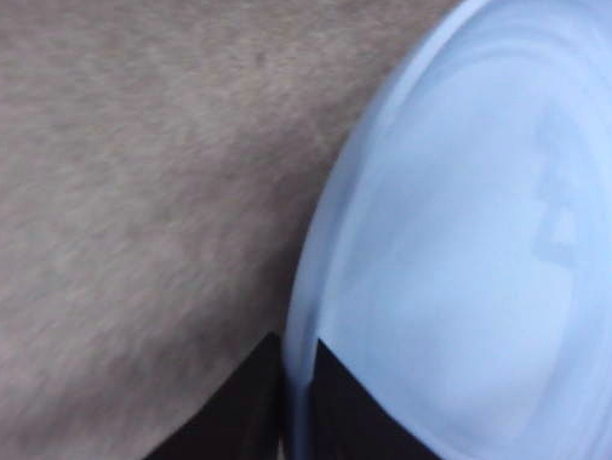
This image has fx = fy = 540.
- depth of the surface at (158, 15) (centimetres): 15.8
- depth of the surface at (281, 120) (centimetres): 17.0
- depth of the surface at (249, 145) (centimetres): 16.6
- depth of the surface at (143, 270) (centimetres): 15.5
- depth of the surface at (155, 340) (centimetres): 15.6
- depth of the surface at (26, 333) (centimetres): 14.7
